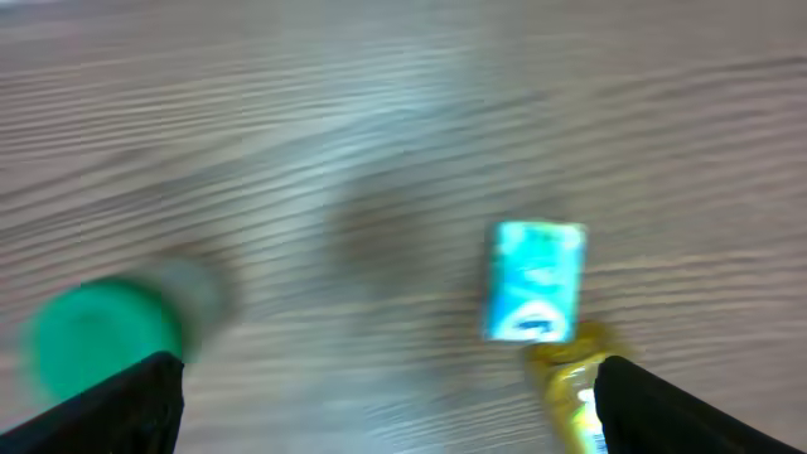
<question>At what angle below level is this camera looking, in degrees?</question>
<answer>83 degrees.</answer>
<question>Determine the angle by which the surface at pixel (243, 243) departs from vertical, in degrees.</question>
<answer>90 degrees.</answer>
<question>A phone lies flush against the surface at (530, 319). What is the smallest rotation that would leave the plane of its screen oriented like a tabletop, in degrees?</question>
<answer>4 degrees.</answer>
